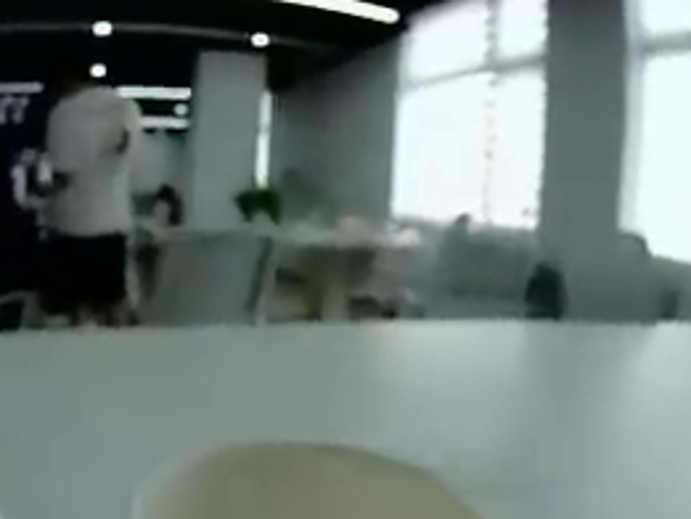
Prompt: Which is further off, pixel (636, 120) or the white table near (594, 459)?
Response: Pixel (636, 120) is the more distant one.

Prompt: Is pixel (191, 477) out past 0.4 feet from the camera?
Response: No.

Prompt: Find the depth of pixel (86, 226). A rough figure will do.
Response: That's 7 feet.

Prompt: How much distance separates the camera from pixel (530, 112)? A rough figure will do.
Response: Around 11 feet.

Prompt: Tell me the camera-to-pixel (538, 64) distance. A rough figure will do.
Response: Somewhere near 11 feet.

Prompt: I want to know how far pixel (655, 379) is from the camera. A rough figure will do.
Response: That's 3 feet.

